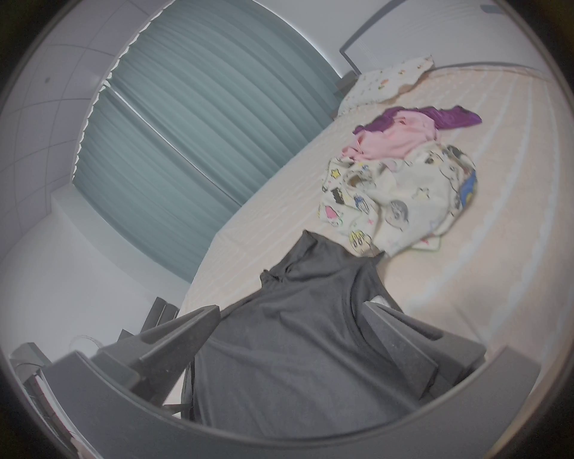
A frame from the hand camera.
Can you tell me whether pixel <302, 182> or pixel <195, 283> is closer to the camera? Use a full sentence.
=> Measured from the camera, the closer of pixel <302, 182> and pixel <195, 283> is pixel <302, 182>.
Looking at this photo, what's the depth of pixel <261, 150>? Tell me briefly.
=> The camera depth at pixel <261, 150> is 143.2 cm.
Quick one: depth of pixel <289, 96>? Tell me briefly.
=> Along the camera's viewing axis, pixel <289, 96> is 119.4 cm out.
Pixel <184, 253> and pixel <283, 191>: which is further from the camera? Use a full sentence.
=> Between pixel <184, 253> and pixel <283, 191>, the greater distance from the camera belongs to pixel <184, 253>.
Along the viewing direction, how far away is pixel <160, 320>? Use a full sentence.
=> From the viewpoint of this photo, pixel <160, 320> is 148.9 cm away.
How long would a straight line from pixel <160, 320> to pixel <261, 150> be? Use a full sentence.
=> The segment joining pixel <160, 320> and pixel <261, 150> has a length of 242.2 cm.
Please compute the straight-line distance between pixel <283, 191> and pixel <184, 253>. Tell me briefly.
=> The estimated distance from pixel <184, 253> to pixel <283, 191> is 194.8 cm.
